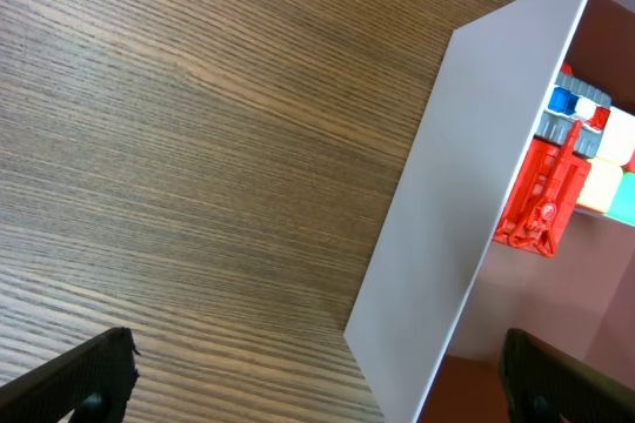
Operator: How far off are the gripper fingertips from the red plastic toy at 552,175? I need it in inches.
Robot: Around 5.1 inches.
